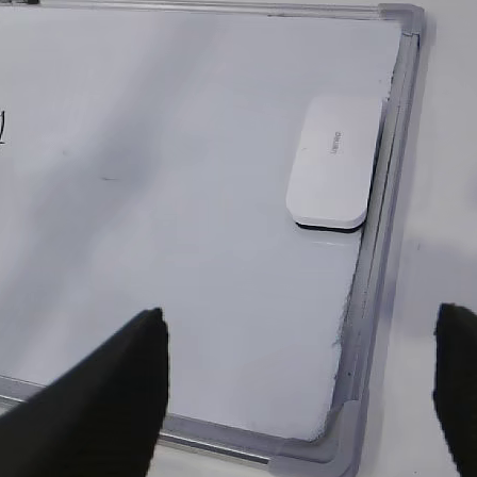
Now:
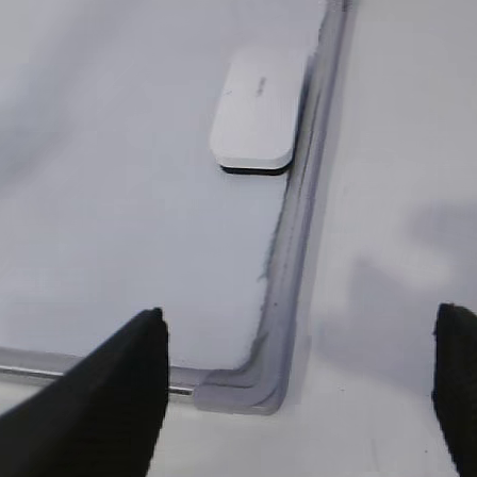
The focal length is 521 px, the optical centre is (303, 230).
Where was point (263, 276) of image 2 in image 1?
[337, 342]
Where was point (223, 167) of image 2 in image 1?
[298, 224]
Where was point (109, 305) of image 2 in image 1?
[191, 364]
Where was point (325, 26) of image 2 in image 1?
[400, 67]
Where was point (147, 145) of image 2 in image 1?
[225, 197]
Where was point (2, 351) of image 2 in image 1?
hidden
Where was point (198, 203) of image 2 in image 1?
[274, 261]
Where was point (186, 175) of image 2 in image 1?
[262, 230]
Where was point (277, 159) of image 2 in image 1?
[351, 220]
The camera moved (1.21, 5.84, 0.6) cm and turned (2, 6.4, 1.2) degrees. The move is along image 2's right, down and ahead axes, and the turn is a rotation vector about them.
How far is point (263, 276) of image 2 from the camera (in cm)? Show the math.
Same point in image 1: (337, 342)
Lens distortion: small
With the camera's turn undone = (337, 342) rotated by (-2, -6.4, -1.2) degrees = (281, 361)
Shift in y = 361 - 276 = 85 px
Pixels from centre = 361 - 230 = 131 px
Depth = (focal length * move down - pixels from centre * move ahead) / shift = (521 * 5.84 - 131 * 0.6) / 85 = (3042.64 - 78.6) / 85 = 2964.04 / 85 = 34.9 cm
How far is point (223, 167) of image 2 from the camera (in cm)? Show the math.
Same point in image 1: (298, 224)
Lens distortion: small
With the camera's turn undone = (298, 224) rotated by (-2, -6.4, -1.2) degrees = (240, 243)
Shift in y = 243 - 167 = 76 px
Pixels from centre = 243 - 230 = 13 px
Depth = (focal length * move down - pixels from centre * move ahead) / shift = (521 * 5.84 - 13 * 0.6) / 76 = (3042.64 - 7.8) / 76 = 3034.84 / 76 = 39.9 cm
